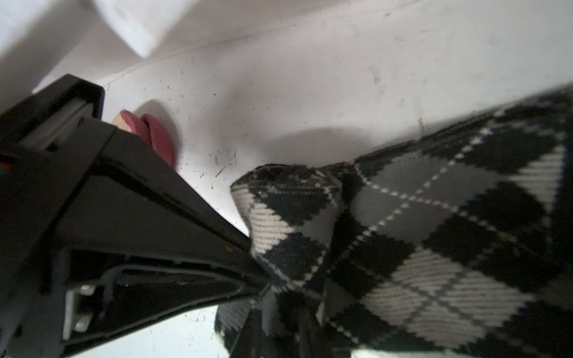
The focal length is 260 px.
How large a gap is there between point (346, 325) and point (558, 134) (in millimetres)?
94

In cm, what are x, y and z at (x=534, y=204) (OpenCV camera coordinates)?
(7.4, 0.7, 7.9)

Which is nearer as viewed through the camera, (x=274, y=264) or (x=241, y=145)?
(x=274, y=264)

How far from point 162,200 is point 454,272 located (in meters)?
0.104

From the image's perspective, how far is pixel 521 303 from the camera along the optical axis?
0.081 m

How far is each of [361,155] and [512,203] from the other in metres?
0.055

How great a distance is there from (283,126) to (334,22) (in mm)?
55

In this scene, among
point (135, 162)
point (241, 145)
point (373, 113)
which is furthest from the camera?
point (241, 145)

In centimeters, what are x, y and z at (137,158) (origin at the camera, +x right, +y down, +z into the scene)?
(-5.3, -0.7, 9.0)

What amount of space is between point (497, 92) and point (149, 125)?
203 mm

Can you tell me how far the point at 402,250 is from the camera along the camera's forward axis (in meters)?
0.098

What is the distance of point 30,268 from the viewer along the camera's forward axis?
5.5cm

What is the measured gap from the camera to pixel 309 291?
9.1 centimetres

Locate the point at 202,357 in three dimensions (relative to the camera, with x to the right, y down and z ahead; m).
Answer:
(-0.057, 0.113, 0.175)

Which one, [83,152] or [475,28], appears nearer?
[83,152]

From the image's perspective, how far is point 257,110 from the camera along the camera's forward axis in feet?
0.507

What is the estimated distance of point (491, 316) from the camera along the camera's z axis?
3.33 inches

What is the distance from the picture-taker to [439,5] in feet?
0.343

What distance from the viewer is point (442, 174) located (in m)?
0.091

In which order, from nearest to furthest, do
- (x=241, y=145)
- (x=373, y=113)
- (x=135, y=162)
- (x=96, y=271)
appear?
(x=96, y=271), (x=135, y=162), (x=373, y=113), (x=241, y=145)

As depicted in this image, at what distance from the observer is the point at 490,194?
8.5 centimetres

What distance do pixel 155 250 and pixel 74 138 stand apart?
43 millimetres

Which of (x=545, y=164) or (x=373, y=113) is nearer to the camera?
(x=545, y=164)
